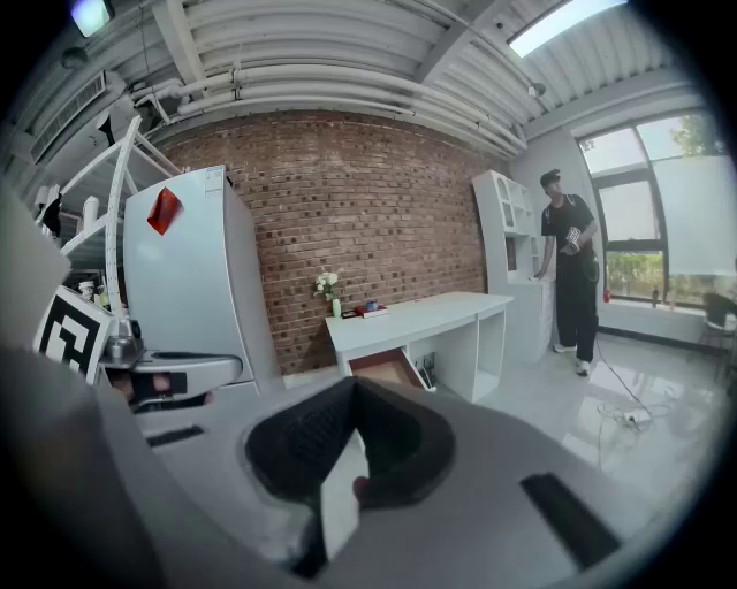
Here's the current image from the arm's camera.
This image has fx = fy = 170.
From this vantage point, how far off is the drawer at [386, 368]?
around 854 millimetres
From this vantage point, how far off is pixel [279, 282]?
around 1110 millimetres
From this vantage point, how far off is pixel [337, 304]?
around 1173 millimetres
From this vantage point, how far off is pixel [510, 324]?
around 1409 millimetres
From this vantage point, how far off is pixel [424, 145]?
around 1376 millimetres
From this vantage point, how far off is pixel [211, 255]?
around 487 millimetres
